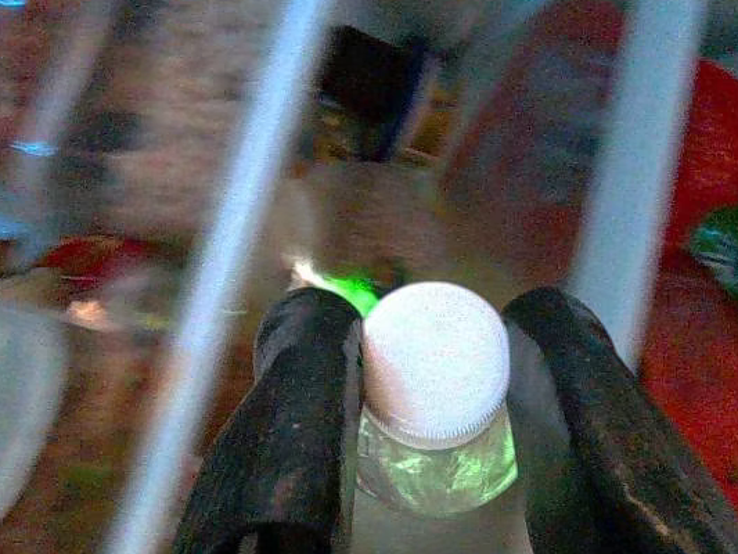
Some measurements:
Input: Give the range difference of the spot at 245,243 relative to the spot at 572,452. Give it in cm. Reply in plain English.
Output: Roughly 11.8 cm farther from the camera.
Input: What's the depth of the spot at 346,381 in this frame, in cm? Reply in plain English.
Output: 7.4 cm or so.
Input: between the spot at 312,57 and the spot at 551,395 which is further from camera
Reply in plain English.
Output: It would be the spot at 312,57.
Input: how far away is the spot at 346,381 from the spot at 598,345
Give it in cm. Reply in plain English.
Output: roughly 3.5 cm
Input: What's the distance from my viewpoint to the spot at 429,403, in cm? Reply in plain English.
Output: I'd say 8.9 cm.
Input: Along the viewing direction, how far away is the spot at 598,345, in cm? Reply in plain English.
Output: Approximately 7.6 cm.
